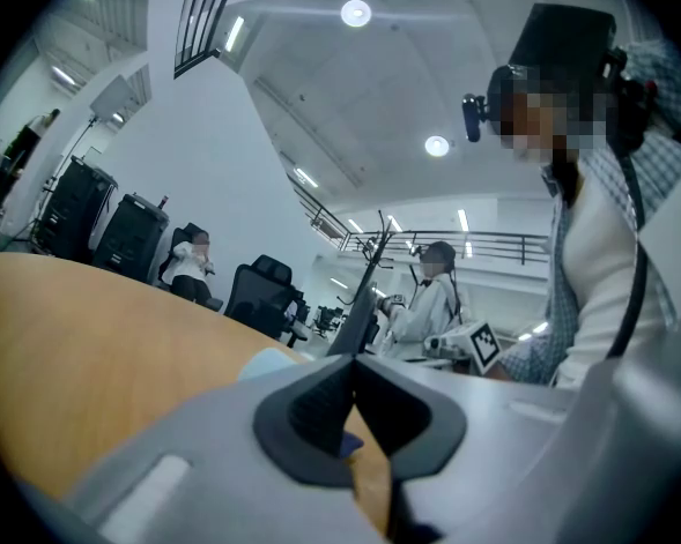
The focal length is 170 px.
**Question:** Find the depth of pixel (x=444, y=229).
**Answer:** about 17.0 feet

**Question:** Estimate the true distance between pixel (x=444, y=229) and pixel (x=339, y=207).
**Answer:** about 12.2 feet

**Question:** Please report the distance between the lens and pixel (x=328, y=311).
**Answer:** about 19.2 feet

